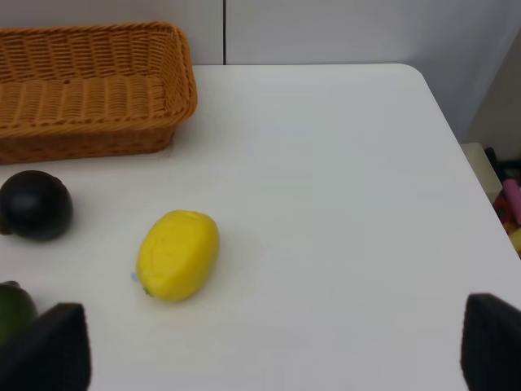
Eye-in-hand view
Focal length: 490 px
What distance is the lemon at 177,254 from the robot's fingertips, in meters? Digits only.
0.288
